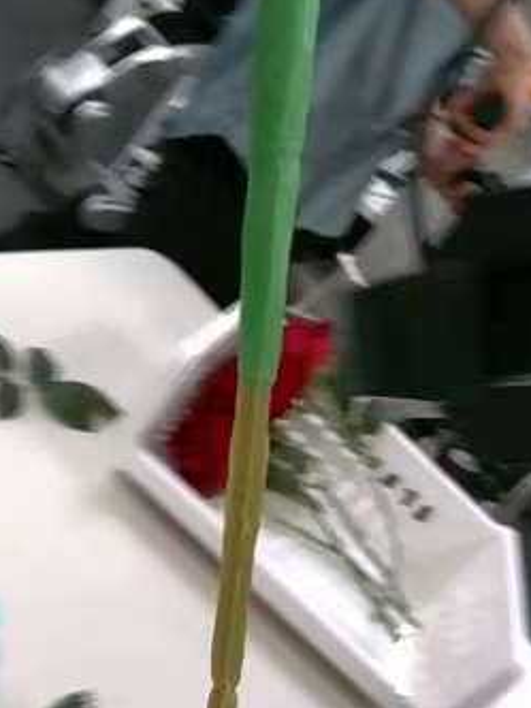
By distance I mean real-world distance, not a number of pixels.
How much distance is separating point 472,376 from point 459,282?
0.02 metres

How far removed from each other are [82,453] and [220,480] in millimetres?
119

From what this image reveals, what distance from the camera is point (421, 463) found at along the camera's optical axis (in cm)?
86.5

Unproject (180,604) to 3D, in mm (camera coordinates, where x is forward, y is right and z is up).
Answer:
(601, -63, -186)

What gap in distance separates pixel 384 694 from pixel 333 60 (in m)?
1.00

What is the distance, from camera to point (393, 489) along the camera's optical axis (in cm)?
88.0

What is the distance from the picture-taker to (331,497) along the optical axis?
868mm

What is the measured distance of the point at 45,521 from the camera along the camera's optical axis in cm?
56.7

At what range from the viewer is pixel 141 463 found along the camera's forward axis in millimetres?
641

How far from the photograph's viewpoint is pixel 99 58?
2.12m

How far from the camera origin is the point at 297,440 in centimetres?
87.0

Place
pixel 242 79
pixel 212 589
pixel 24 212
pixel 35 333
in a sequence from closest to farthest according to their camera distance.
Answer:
pixel 212 589, pixel 35 333, pixel 242 79, pixel 24 212

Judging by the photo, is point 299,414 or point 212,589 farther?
point 299,414

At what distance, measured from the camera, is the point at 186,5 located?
227.4cm

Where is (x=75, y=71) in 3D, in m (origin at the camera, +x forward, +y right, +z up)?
(2.084, -0.463, 0.680)

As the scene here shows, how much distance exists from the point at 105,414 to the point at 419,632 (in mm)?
364

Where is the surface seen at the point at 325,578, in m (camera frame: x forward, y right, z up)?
(0.761, 0.055, -0.208)

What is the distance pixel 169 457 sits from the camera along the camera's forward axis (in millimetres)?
708

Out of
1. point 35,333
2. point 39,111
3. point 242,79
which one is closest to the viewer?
point 35,333

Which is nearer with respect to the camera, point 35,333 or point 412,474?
point 35,333

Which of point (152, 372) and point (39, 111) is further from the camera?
point (39, 111)

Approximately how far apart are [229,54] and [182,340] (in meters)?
0.57

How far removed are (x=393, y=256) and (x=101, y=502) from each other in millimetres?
1743
